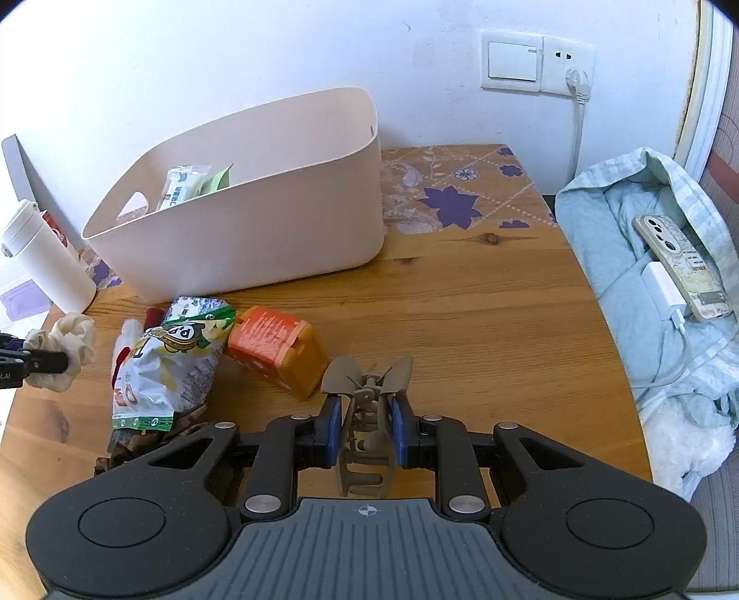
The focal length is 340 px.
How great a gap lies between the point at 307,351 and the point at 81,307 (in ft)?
1.310

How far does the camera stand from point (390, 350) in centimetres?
28.3

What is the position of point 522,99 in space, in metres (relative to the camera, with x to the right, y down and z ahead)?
(0.230, -0.345, 0.408)

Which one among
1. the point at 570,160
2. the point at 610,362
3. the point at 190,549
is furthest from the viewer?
the point at 570,160

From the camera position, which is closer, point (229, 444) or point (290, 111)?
point (229, 444)

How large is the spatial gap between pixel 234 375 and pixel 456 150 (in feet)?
1.385

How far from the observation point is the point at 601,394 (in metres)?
0.200

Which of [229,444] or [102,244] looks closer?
[229,444]

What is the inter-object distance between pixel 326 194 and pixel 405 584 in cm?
26.1

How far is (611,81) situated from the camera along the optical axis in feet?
1.031

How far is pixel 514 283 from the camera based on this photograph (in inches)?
11.08

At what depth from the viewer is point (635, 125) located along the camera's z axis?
36.2 cm

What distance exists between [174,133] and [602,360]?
611 mm

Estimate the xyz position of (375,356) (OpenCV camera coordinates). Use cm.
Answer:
(0.3, 2.5, 28.3)

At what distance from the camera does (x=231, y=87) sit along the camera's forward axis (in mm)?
375

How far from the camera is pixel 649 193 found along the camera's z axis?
0.316 meters

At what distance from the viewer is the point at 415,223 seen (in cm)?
36.7

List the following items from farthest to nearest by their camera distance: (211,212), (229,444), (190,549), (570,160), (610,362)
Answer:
(570,160), (211,212), (610,362), (229,444), (190,549)

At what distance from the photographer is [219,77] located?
35.9 cm

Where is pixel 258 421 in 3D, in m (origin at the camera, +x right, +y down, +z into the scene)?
(-0.088, 0.075, 0.253)

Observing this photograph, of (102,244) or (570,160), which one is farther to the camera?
(570,160)

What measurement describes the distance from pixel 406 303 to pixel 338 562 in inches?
10.71

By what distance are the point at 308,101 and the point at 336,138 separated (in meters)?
0.063
